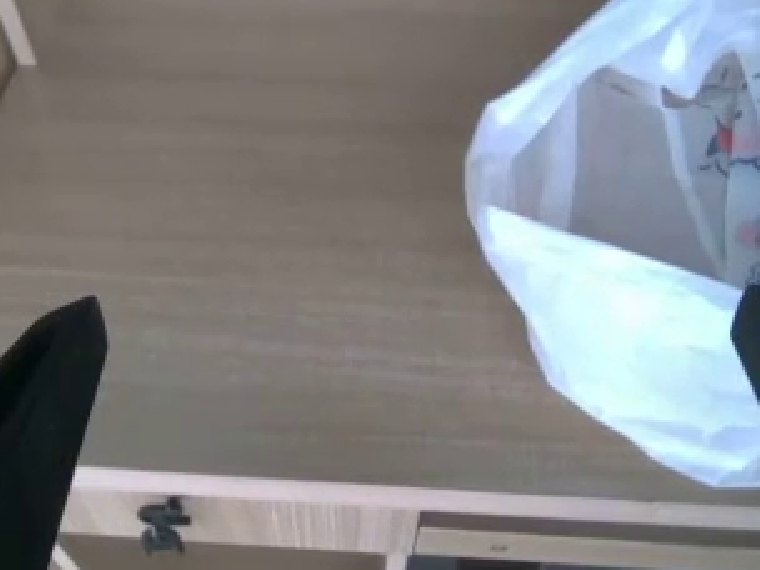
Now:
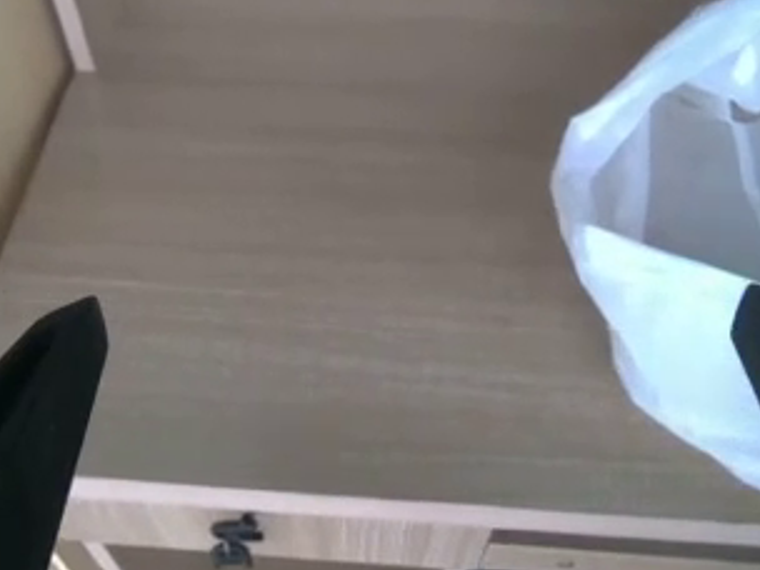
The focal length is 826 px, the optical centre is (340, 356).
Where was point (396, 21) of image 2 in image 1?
[338, 13]
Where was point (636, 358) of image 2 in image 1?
[543, 339]
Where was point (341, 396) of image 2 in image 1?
[264, 381]
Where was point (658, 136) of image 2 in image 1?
[589, 122]
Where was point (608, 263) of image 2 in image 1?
[513, 245]
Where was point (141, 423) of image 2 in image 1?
hidden
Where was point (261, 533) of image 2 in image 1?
[188, 518]
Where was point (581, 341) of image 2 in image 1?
[505, 325]
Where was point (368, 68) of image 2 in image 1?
[308, 60]
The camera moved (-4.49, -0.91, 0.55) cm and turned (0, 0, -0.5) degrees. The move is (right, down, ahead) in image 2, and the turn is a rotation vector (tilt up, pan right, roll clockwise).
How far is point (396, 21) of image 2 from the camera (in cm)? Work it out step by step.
In image 1: (338, 13)
Lens distortion: small
Corrected for the turn = (338, 13) rotated by (0, 0, 0.5) degrees = (341, 13)
Disparity in x = 341 - 396 = -55 px
Pixels from centre = 341 - 340 = 1 px
Depth = (focal length * move right - pixels from centre * move ahead) / disparity = (826 * (-4.49) - 1 * 0.55) / (-55) = (-3708.74 - 0.55) / (-55) = -3709.29 / (-55) = 67.4 cm
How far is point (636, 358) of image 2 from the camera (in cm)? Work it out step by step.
In image 1: (543, 339)
Lens distortion: small
Corrected for the turn = (543, 339) rotated by (0, 0, 0.5) degrees = (543, 341)
Disparity in x = 543 - 636 = -93 px
Pixels from centre = 543 - 340 = 203 px
Depth = (focal length * move right - pixels from centre * move ahead) / disparity = (826 * (-4.49) - 203 * 0.55) / (-93) = (-3708.74 - 111.65) / (-93) = -3820.39 / (-93) = 41.1 cm
